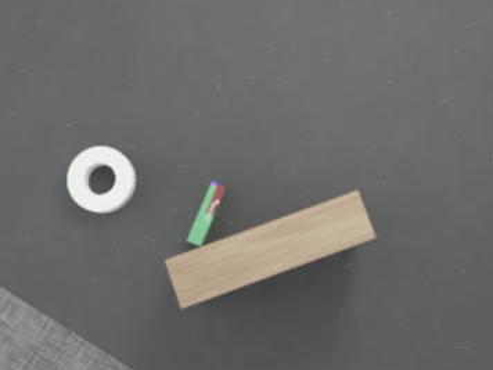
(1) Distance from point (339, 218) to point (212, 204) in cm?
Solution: 16.0 centimeters
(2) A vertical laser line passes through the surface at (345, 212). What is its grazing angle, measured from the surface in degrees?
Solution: 90°
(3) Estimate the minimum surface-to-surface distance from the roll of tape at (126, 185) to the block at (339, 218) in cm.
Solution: 8.0 centimeters
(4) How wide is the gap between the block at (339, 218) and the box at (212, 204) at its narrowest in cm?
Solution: 0.7 centimeters
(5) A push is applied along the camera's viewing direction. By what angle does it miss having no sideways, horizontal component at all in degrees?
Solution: 6°
